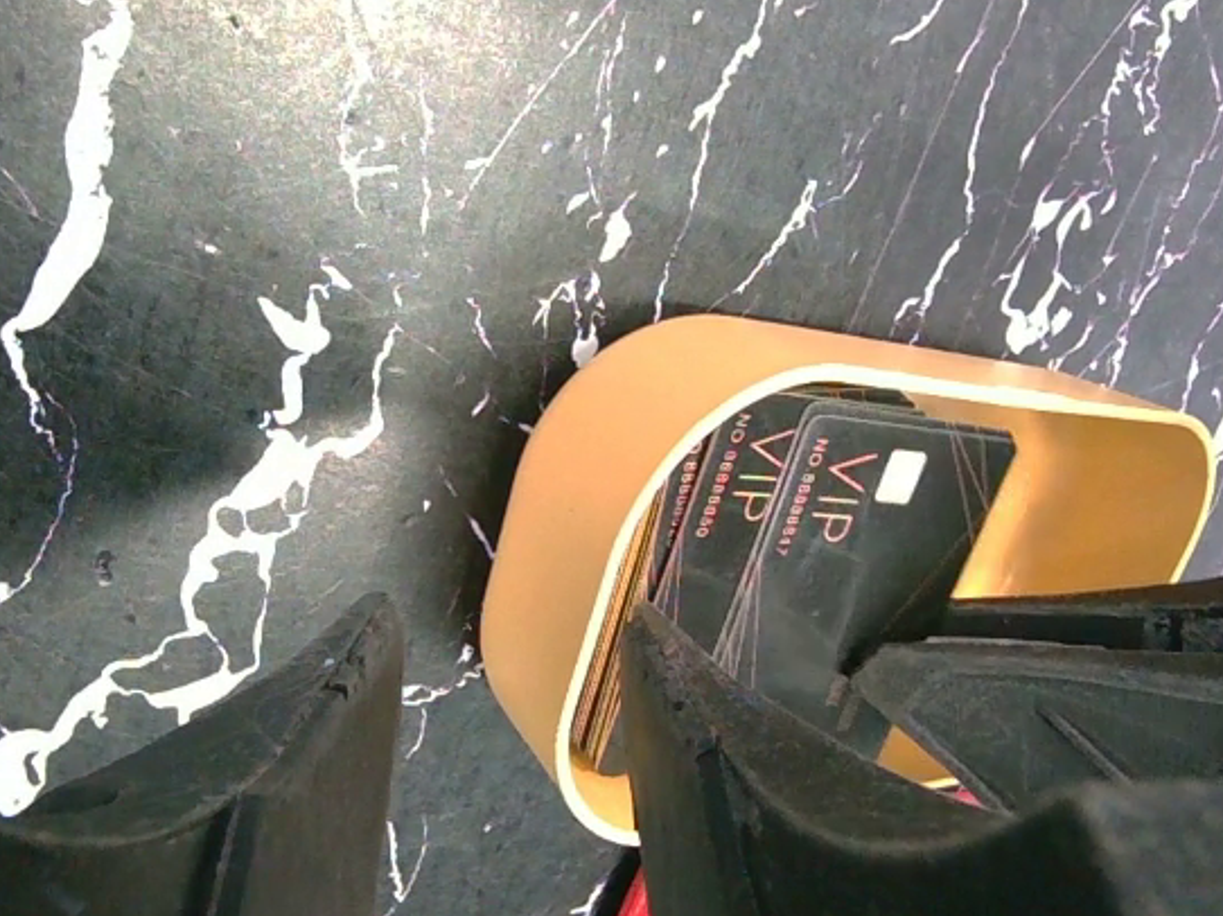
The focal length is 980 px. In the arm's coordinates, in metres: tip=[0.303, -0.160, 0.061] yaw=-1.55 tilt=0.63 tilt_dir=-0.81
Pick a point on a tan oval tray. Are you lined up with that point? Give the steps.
Tan oval tray: pixel (1093, 522)
Spot straight below the gripper: (394, 497)
Offset right in the image ≈ 0.196 m
Offset up in the image ≈ -0.044 m
Image right, in the arm's axes = (cos(yaw), sin(yaw)) = (cos(-1.55), sin(-1.55)) = (0.021, -1.000)
Image up, in the arm's axes = (-sin(yaw), cos(yaw)) = (1.000, 0.021)
Move = offset right × image right + offset up × image up = 0.196 × (0.021, -1.000) + (-0.044) × (1.000, 0.021) = (-0.040, -0.197) m
New position = tip + move = (0.303, -0.160) + (-0.040, -0.197) = (0.263, -0.357) m
Distance to move = √((-0.040)² + (-0.197)²) = 0.201 m
Lined up (within 0.02 m)? 0.201 ≥ 0.02, so no
